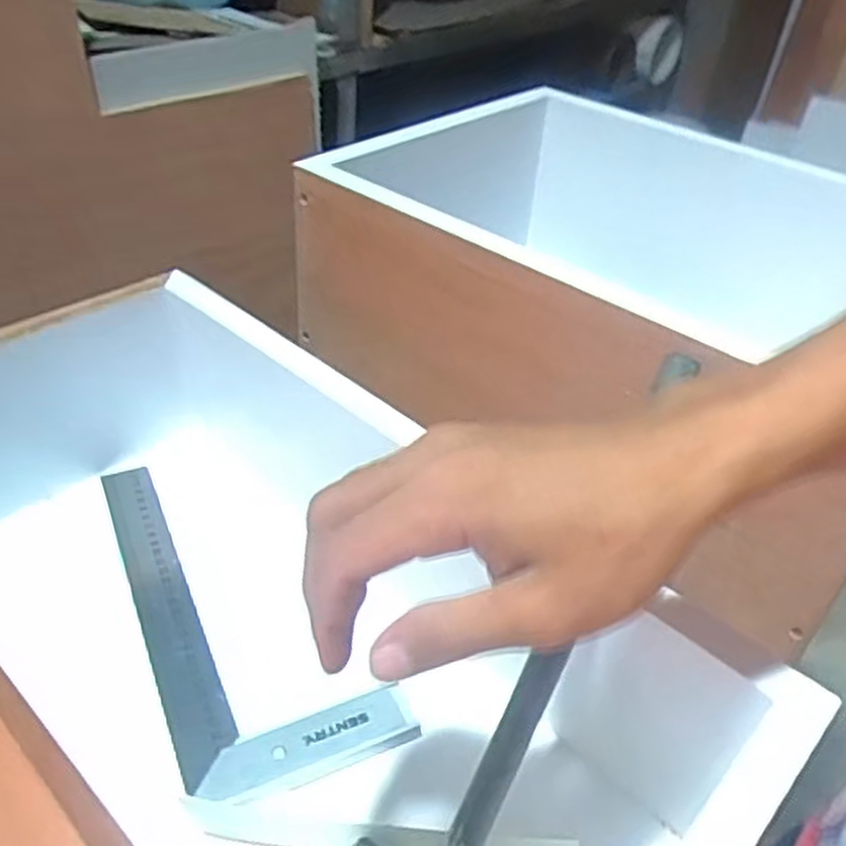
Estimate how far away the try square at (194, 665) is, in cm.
55.0
